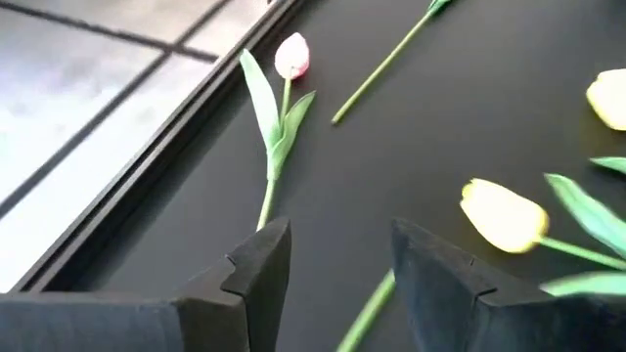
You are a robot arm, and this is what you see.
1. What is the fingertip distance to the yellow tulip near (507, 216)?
Around 5 inches to the yellow tulip near (507, 216).
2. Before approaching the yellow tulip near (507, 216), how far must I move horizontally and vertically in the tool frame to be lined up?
The gripper should go 4 inches to the right and 1 inch down.
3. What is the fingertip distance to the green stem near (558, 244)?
Around 6 inches to the green stem near (558, 244).
